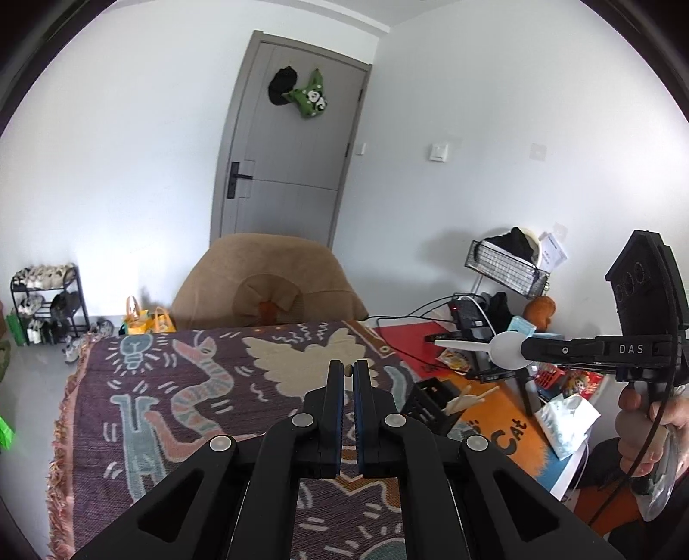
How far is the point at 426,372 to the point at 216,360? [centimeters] approx. 45.8 cm
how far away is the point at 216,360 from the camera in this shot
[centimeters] approx. 46.4 cm
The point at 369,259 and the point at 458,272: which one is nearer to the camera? the point at 458,272
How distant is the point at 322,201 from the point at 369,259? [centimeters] approx. 58.7 cm
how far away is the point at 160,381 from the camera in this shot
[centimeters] approx. 37.1 cm
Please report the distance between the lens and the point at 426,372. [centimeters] approx. 58.1 cm
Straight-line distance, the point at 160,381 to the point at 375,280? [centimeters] approx. 126.8 cm
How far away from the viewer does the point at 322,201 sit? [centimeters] approx. 176.7 cm
